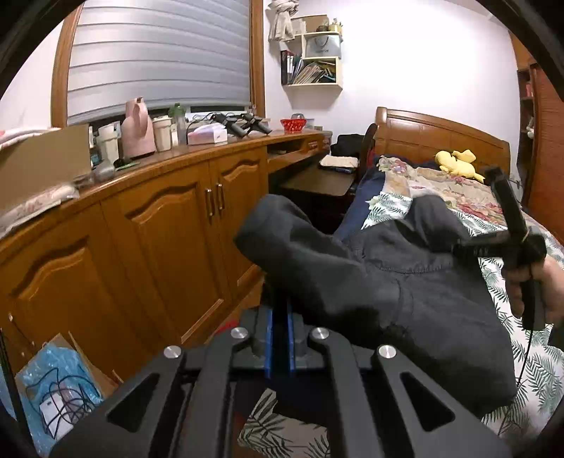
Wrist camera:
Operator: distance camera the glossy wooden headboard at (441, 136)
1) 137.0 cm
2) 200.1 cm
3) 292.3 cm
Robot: 1) 137.0 cm
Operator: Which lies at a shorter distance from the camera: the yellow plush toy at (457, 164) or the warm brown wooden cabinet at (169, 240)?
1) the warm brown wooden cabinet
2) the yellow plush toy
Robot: 1) the warm brown wooden cabinet
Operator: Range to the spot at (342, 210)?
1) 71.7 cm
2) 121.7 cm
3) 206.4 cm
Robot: 2) 121.7 cm
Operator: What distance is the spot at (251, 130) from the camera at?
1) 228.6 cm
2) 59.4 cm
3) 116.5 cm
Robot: 3) 116.5 cm
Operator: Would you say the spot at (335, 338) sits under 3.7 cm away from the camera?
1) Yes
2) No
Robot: 2) No
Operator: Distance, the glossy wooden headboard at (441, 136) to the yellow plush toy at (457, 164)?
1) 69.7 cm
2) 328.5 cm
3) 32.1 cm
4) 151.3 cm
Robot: 3) 32.1 cm
